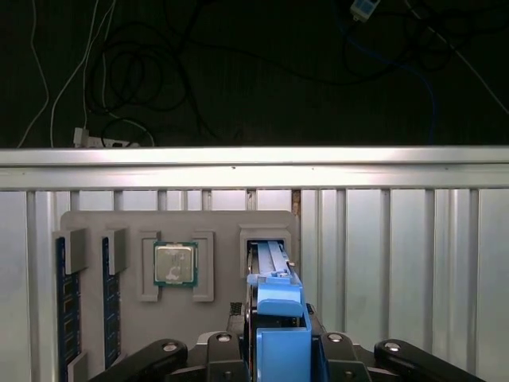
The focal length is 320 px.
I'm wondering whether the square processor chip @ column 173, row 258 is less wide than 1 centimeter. Nope.
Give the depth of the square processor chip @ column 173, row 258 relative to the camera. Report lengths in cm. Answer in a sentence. Judging by eye, the square processor chip @ column 173, row 258 is 26.1 centimeters from the camera.
